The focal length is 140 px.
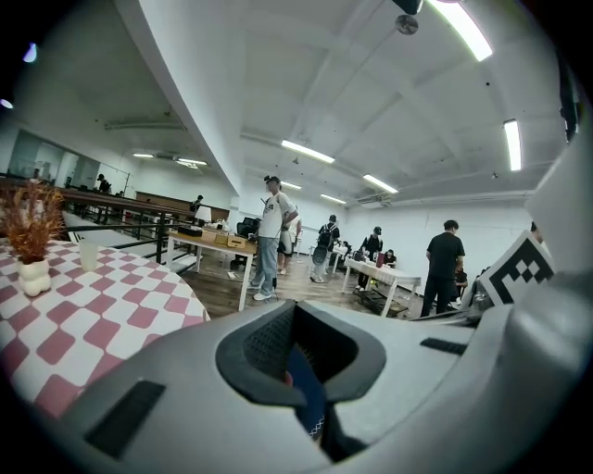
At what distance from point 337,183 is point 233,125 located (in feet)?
14.314

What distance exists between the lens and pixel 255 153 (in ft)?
14.079

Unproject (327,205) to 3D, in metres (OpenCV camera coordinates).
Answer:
(1.501, -1.372, 6.256)

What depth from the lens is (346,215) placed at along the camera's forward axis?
6499mm

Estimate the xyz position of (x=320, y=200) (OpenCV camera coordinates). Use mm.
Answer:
(1147, -1567, 6195)

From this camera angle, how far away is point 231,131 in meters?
2.584

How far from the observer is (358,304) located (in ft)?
7.584

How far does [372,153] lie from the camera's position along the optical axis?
3299 millimetres

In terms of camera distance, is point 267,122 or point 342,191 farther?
point 342,191

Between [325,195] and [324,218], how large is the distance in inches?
39.65

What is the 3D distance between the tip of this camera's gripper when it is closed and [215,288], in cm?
217.6

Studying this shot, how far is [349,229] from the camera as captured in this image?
261.09 inches

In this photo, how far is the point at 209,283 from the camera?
187.7cm

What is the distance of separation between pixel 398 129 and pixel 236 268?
4755 mm

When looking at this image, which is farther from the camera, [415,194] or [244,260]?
[415,194]

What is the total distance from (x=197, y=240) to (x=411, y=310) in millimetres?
3836

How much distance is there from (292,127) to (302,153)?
33.24 inches

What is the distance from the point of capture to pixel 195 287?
1.640m

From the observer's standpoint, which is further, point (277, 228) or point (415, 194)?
point (415, 194)

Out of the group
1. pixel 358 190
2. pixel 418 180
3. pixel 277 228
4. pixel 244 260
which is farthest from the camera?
pixel 358 190

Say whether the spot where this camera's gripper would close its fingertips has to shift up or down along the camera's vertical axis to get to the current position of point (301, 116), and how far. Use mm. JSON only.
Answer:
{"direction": "up", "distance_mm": 2763}

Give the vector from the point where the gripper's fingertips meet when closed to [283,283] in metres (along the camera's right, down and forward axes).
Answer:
(-0.241, 0.919, 2.567)

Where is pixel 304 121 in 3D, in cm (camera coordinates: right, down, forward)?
(22.6, -269.0, 278.6)

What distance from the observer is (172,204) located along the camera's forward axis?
14.861 ft

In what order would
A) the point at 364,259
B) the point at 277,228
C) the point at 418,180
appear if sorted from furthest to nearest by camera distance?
the point at 418,180, the point at 364,259, the point at 277,228

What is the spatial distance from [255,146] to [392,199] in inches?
199.44

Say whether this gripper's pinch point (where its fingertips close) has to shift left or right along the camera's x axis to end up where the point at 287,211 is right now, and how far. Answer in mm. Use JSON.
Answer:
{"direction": "left", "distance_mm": 109}
